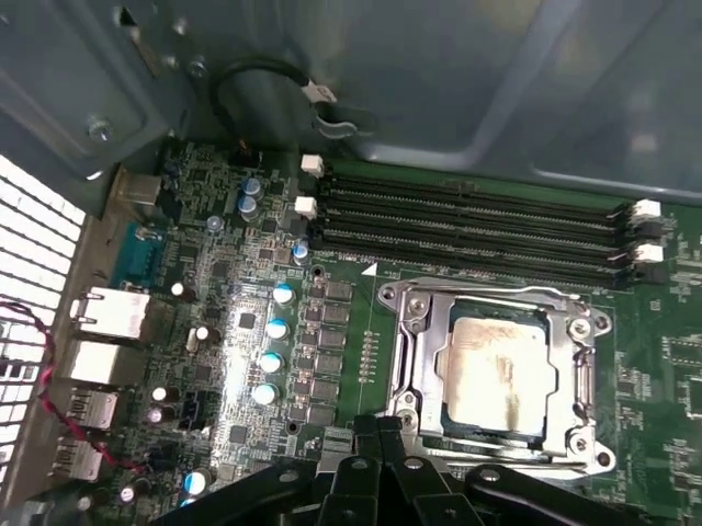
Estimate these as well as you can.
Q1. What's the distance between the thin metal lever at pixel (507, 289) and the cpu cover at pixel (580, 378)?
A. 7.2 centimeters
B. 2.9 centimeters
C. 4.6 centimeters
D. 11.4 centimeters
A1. C

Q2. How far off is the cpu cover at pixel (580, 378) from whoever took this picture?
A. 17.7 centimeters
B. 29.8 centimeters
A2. A

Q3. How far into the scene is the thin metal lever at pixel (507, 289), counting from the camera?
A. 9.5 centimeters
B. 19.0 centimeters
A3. B

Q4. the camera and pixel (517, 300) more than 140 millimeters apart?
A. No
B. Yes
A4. B

